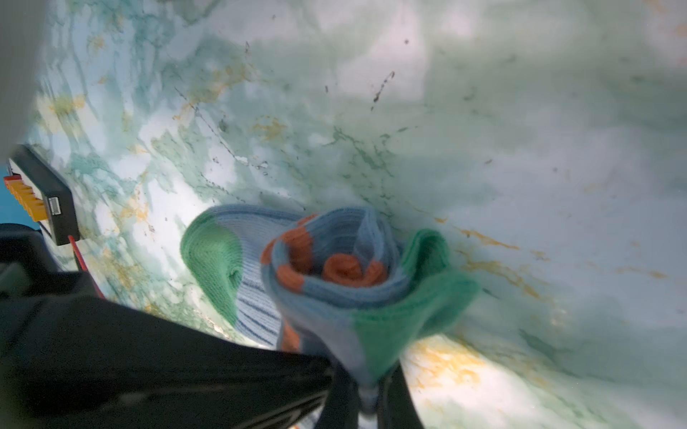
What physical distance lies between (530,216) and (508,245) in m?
0.01

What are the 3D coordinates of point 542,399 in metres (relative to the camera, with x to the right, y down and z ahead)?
(0.069, 0.068, 0.091)

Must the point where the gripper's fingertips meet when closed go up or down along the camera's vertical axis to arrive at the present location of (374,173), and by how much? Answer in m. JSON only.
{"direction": "up", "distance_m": 0.065}

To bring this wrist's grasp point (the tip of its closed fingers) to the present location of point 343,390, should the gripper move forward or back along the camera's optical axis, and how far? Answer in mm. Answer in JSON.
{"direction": "back", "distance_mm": 31}

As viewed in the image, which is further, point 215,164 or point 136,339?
point 215,164

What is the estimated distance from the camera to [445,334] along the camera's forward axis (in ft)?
0.34

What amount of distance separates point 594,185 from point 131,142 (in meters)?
0.28

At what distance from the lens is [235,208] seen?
0.13 meters

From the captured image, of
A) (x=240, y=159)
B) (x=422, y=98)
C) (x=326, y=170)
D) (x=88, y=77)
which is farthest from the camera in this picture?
(x=88, y=77)

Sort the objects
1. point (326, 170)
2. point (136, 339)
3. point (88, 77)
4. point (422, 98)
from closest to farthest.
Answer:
point (136, 339) → point (422, 98) → point (326, 170) → point (88, 77)

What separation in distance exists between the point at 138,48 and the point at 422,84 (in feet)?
0.63

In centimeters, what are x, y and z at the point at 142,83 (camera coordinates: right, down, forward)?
(-15.1, -8.1, 16.4)

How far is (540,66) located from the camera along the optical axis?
7.0 cm

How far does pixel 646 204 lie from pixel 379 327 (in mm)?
81

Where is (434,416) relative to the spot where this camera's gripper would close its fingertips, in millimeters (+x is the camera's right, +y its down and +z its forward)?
(36, 44, 22)

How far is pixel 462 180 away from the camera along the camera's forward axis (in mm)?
87

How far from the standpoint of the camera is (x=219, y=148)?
14.3 centimetres

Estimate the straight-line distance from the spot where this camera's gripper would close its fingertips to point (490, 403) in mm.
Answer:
62

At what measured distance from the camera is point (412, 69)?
0.09 meters

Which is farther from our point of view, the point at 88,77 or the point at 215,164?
the point at 88,77

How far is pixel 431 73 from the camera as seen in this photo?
8.4 cm

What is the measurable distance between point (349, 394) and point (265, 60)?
130mm

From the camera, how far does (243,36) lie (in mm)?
116

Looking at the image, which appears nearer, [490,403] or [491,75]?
[491,75]

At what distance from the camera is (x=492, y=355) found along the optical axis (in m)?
0.10

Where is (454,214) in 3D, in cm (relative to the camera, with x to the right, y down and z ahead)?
(3.5, 0.2, 9.1)
